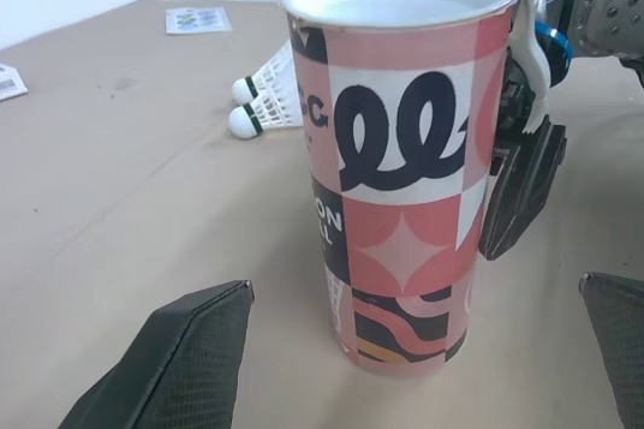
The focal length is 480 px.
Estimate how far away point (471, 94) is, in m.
0.132
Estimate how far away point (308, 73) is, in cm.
13.3
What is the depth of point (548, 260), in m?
0.269
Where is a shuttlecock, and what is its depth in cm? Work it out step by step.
Location: (275, 108)
Opposite edges: (259, 92), (268, 129)
Size in pixels = √((268 − 259)² + (129 − 92)²) = 38 px
True size ≈ 3.1 cm
Distance from the camera = focal length × true size / size in pixels = 480 × 3.1 / 38 = 39.2 cm
